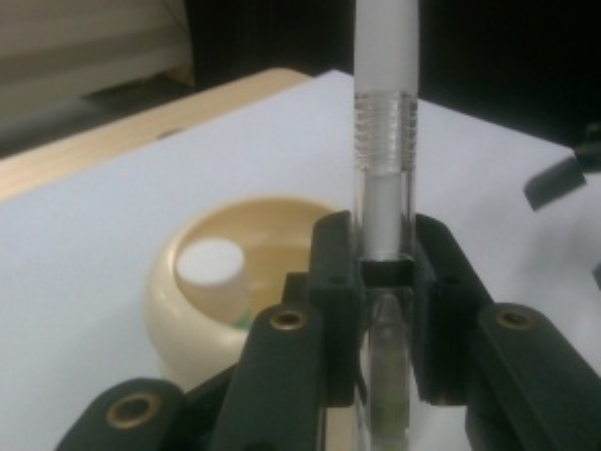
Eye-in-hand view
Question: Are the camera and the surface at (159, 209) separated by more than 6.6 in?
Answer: Yes

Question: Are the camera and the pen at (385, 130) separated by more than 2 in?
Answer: Yes

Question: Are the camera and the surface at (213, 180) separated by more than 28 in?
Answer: No

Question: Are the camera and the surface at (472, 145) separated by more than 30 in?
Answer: No

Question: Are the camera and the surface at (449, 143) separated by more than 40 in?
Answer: No

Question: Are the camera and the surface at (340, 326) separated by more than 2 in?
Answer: Yes

